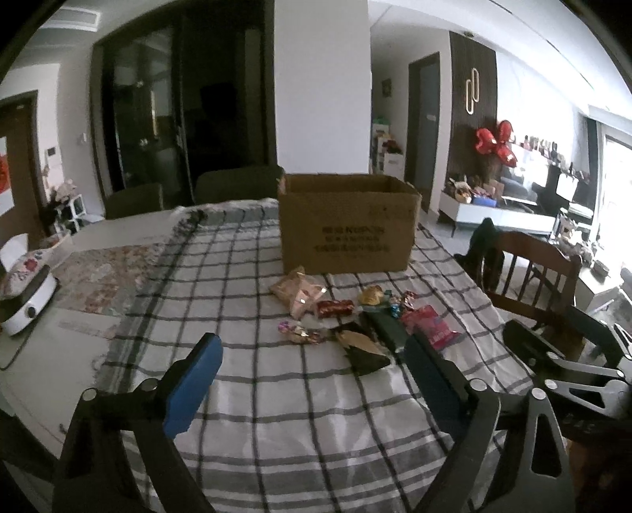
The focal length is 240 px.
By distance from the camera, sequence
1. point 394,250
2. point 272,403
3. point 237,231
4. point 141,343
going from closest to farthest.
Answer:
point 272,403, point 141,343, point 394,250, point 237,231

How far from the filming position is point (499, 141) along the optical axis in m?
1.819

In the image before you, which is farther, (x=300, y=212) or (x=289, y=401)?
(x=300, y=212)

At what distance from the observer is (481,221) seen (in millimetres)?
2065

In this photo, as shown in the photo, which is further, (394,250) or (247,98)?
(247,98)

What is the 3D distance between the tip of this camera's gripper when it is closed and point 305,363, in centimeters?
16.8

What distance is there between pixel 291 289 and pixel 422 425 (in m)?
0.254

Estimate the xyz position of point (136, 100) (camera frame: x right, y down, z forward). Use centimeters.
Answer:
(-135.0, -128.2, 113.3)

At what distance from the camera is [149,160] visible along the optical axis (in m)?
1.433

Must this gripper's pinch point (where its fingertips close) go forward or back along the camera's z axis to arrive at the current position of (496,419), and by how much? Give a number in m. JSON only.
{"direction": "back", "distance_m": 0.083}

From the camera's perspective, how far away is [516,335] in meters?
0.105

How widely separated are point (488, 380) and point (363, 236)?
29.2 cm

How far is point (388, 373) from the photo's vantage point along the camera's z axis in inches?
10.13

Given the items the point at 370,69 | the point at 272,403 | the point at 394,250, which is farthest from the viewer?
the point at 370,69

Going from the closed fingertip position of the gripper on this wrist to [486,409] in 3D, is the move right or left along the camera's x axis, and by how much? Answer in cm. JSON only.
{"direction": "right", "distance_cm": 5.6}

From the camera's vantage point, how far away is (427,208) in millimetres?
2726

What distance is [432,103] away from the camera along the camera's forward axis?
7.419ft

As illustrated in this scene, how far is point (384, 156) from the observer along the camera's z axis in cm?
326.6

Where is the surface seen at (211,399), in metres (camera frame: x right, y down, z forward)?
(-0.115, 0.149, 0.229)

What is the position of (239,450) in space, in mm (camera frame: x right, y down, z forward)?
(-73, 180, 183)

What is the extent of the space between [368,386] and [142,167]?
6.848 feet

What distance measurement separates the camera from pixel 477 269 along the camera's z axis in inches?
19.35

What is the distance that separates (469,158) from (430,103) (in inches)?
37.16

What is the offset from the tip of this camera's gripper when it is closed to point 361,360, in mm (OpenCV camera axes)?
(55, 69, 127)

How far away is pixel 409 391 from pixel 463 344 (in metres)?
0.116

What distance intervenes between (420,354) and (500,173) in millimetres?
3074
